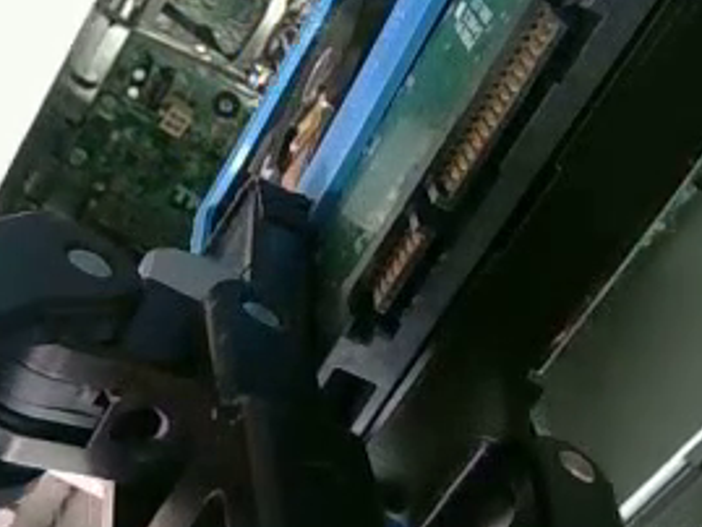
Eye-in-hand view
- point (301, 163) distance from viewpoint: 6.8in
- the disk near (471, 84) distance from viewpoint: 4.8in
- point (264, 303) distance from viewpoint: 4.8in
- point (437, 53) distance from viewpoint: 5.5in
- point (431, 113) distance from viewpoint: 5.1in
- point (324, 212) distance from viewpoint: 6.0in
